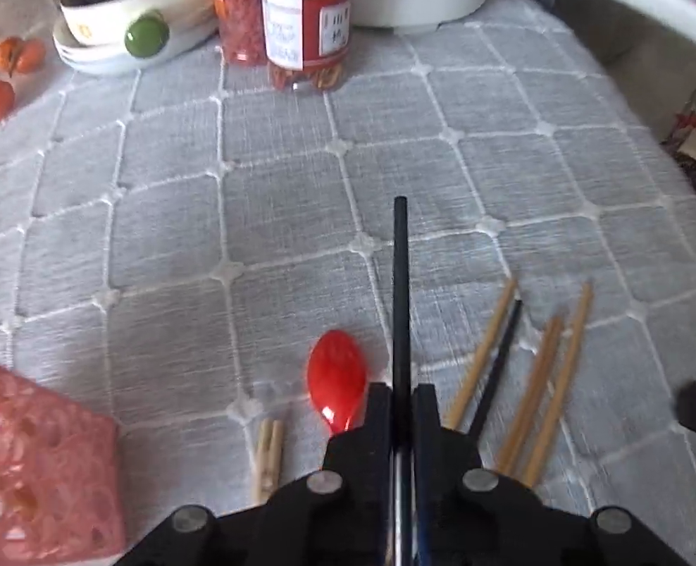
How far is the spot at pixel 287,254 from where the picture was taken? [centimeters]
It's roughly 22.2 cm from the lens.

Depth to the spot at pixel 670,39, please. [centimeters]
Its depth is about 89.5 cm.

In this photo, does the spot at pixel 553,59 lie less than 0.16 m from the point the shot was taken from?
No.

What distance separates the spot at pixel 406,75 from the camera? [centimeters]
28.6 cm or so.

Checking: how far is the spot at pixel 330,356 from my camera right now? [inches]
Its depth is about 7.5 in.

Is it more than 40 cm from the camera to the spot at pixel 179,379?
No.

